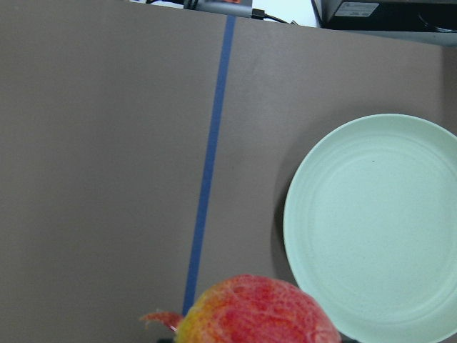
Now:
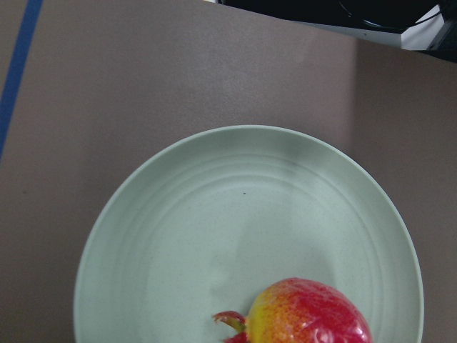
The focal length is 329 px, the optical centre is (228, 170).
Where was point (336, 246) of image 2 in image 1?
[438, 195]
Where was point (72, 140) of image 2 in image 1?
[257, 131]
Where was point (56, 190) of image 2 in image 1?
[251, 164]
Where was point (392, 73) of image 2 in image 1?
out of view
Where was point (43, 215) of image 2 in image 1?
[245, 180]
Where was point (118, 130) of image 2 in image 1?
[285, 122]
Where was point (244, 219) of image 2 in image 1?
[374, 178]
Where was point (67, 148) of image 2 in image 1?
[255, 136]
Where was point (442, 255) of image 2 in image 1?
out of view
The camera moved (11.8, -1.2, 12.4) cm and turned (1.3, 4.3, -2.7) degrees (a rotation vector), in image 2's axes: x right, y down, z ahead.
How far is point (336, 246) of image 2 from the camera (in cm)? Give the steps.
Match in image 1: (438, 195)
Lens distortion: small
Corrected for the turn = (438, 195) rotated by (-1.3, -4.3, 2.7) degrees = (404, 210)
Parallax in x = 404 - 336 = 68 px
Pixels from centre = 404 - 228 = 176 px
Depth = (focal length × move right - pixels from centre × move ahead) / parallax = (329 × 11.8 - 176 × 12.4) / 68 = (3882.2 - 2182.4) / 68 = 1699.8 / 68 = 25.0 cm
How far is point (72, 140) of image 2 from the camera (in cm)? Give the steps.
Match in image 1: (257, 131)
Lens distortion: small
Corrected for the turn = (257, 131) rotated by (-1.3, -4.3, 2.7) degrees = (234, 140)
Parallax in x = 234 - 72 = 162 px
Pixels from centre = 234 - 228 = 6 px
Depth = (focal length × move right - pixels from centre × move ahead) / parallax = (329 × 11.8 - 6 × 12.4) / 162 = (3882.2 - 74.4) / 162 = 3807.8 / 162 = 23.5 cm
